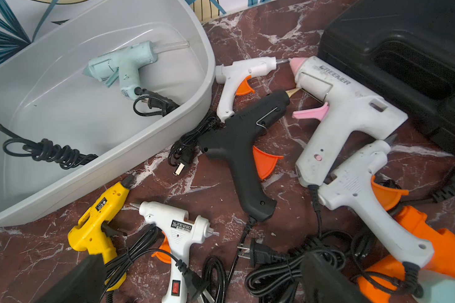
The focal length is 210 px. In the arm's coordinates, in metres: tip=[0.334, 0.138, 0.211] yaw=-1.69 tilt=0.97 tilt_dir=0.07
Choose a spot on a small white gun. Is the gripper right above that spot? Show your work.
Small white gun: at (182, 236)
Going straight down, the gripper lands at: (242, 263)
Gap right in the picture ≈ -0.074 m
Gap up in the picture ≈ 0.028 m
Picture right, in the arm's axes = (cos(yaw), sin(yaw)) = (cos(-1.69), sin(-1.69)) = (-0.119, -0.993)
Picture up, in the arm's axes = (-sin(yaw), cos(yaw)) = (0.993, -0.119)
Move = gap right · picture right + gap up · picture up = -0.074 · (-0.119, -0.993) + 0.028 · (0.993, -0.119) = (0.037, 0.070) m
New position = tip + move = (0.334, 0.138) + (0.037, 0.070) = (0.371, 0.208) m
Length of the move = √(0.037² + 0.070²) = 0.079 m
Lined up (within 0.02 m)? 0.079 ≥ 0.02, so no
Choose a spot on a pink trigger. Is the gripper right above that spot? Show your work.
Pink trigger: at (314, 112)
Going straight down, the gripper lands at: (242, 263)
Gap right in the picture ≈ 0.116 m
Gap up in the picture ≈ 0.174 m
Picture right, in the arm's axes = (cos(yaw), sin(yaw)) = (cos(-1.69), sin(-1.69)) = (-0.119, -0.993)
Picture up, in the arm's axes = (-sin(yaw), cos(yaw)) = (0.993, -0.119)
Move = gap right · picture right + gap up · picture up = 0.116 · (-0.119, -0.993) + 0.174 · (0.993, -0.119) = (0.159, -0.136) m
New position = tip + move = (0.334, 0.138) + (0.159, -0.136) = (0.493, 0.002) m
Length of the move = √(0.159² + (-0.136)²) = 0.209 m
Lined up (within 0.02 m)? 0.209 ≥ 0.02, so no
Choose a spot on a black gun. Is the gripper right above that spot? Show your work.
Black gun: at (243, 149)
Going straight down, the gripper lands at: (242, 263)
Gap right in the picture ≈ 0.015 m
Gap up in the picture ≈ 0.130 m
Picture right, in the arm's axes = (cos(yaw), sin(yaw)) = (cos(-1.69), sin(-1.69)) = (-0.119, -0.993)
Picture up, in the arm's axes = (-sin(yaw), cos(yaw)) = (0.993, -0.119)
Move = gap right · picture right + gap up · picture up = 0.015 · (-0.119, -0.993) + 0.130 · (0.993, -0.119) = (0.127, -0.030) m
New position = tip + move = (0.334, 0.138) + (0.127, -0.030) = (0.461, 0.108) m
Length of the move = √(0.127² + (-0.030)²) = 0.130 m
Lined up (within 0.02 m)? 0.130 ≥ 0.02, so no
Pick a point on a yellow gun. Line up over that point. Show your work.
Yellow gun: at (98, 223)
Going straight down, the gripper lands at: (242, 263)
Gap right in the picture ≈ -0.206 m
Gap up in the picture ≈ 0.047 m
Picture right, in the arm's axes = (cos(yaw), sin(yaw)) = (cos(-1.69), sin(-1.69)) = (-0.119, -0.993)
Picture up, in the arm's axes = (-sin(yaw), cos(yaw)) = (0.993, -0.119)
Move = gap right · picture right + gap up · picture up = -0.206 · (-0.119, -0.993) + 0.047 · (0.993, -0.119) = (0.071, 0.199) m
New position = tip + move = (0.334, 0.138) + (0.071, 0.199) = (0.405, 0.337) m
Length of the move = √(0.071² + 0.199²) = 0.211 m
Lined up to begin with (within 0.02 m)? 0.211 ≥ 0.02, so no
